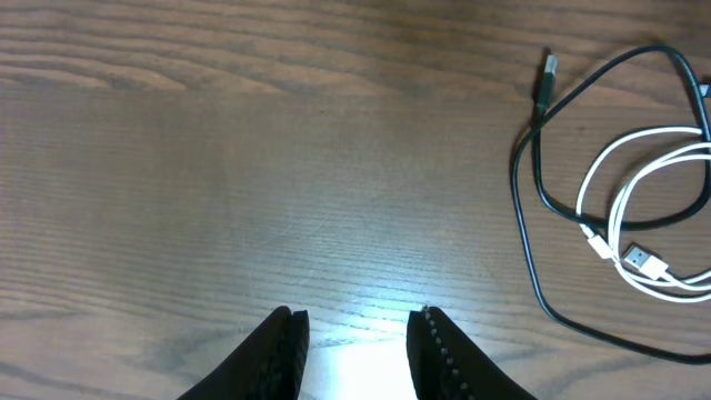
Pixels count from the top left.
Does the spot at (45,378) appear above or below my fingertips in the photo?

below

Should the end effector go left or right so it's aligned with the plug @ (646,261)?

right

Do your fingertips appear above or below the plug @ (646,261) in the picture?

below

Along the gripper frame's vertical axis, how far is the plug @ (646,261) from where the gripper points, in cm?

8 centimetres down

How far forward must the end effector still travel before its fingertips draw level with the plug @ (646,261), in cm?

about 14 centimetres

